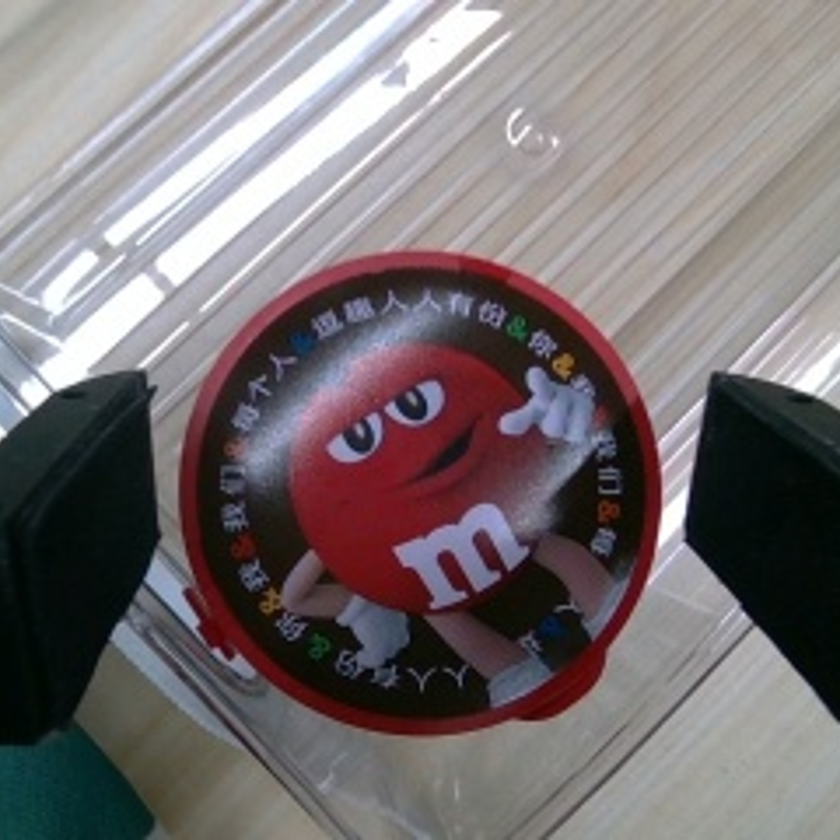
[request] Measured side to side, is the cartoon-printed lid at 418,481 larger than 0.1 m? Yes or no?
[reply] no
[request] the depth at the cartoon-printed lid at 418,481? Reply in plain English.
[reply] The camera sees the cartoon-printed lid at 418,481 at a depth of 0.086 m.
